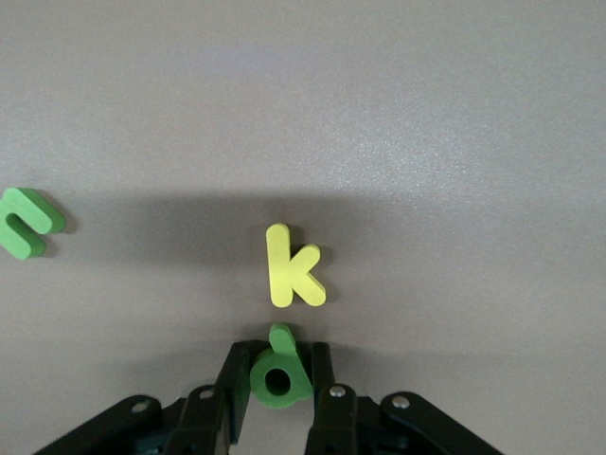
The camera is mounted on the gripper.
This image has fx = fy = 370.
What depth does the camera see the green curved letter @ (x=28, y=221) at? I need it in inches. I'd estimate 5.8 inches.
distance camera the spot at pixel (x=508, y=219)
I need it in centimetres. The camera is 14.5 centimetres from the spot at pixel (x=508, y=219).
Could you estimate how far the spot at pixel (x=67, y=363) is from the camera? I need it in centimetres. Around 16.0 centimetres.
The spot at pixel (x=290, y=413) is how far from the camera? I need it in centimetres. It's about 15.7 centimetres away.
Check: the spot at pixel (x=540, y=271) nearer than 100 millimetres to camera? No
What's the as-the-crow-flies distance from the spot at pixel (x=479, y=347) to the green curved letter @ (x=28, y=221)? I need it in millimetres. They're about 192 millimetres apart.
